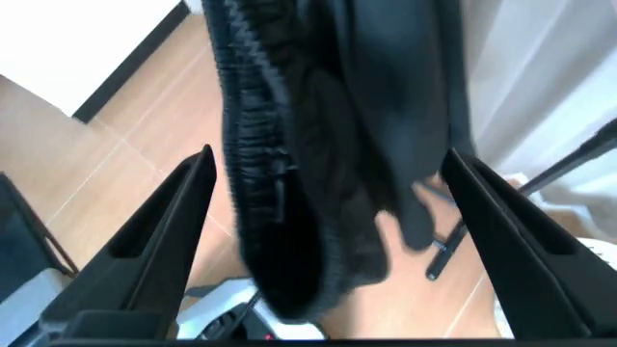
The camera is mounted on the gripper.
Find the real distance, not the image one, between the point at (35, 63) and the point at (593, 230). Answer in cm. Format: JSON
=> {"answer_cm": 222.9}
I'm trying to tell which is farther from the camera, the point at (445, 267) or the point at (91, 193). Format: JSON
=> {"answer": "point at (91, 193)"}
What is the range offset of the point at (77, 115) behind the point at (347, 323) (cm)? Format: JSON
=> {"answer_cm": 44.3}
Does the camera see the point at (35, 63) at a greater distance than the point at (593, 230)? Format: JSON
=> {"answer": true}
Measure the point at (91, 193) to the point at (77, 115), straight line. Answer in cm. Format: JSON
=> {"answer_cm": 41.1}
